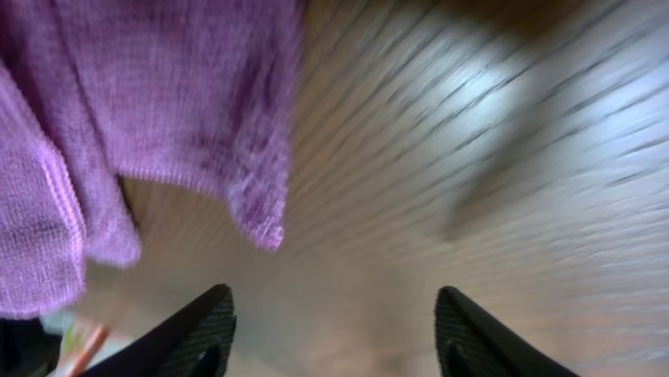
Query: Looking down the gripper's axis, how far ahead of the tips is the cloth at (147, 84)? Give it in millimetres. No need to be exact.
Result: ~12 mm.
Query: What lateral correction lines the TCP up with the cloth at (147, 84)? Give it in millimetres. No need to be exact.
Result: Left 44 mm.
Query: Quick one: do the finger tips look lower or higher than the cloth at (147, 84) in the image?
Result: Lower.
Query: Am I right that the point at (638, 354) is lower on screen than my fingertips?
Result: Yes.
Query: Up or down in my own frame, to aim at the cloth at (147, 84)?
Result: Up.
